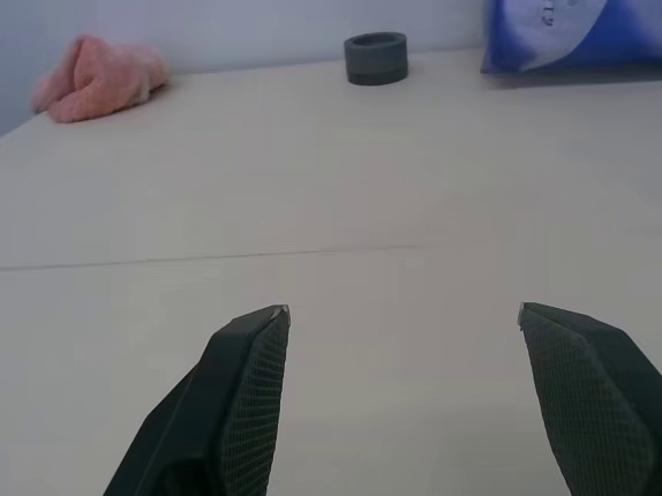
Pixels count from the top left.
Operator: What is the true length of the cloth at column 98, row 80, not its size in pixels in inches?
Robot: 6
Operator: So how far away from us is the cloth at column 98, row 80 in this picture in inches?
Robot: 17
